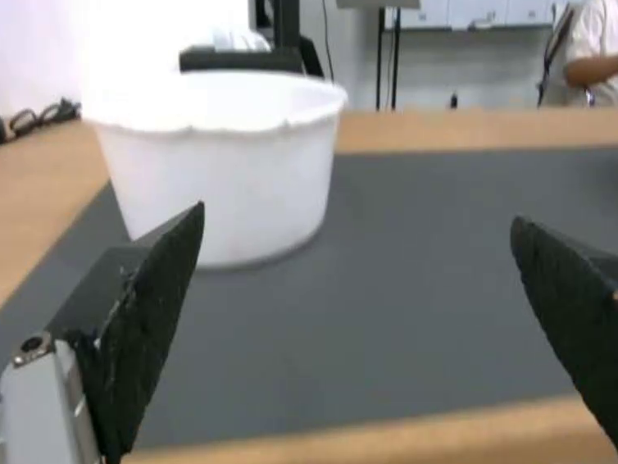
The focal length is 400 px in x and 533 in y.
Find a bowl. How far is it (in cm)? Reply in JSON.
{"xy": [219, 162], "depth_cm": 28.9}
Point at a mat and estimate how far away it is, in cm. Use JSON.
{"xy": [423, 275], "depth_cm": 33.4}
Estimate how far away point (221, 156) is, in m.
0.288
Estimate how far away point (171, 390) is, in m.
0.233
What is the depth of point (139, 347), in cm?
9.2
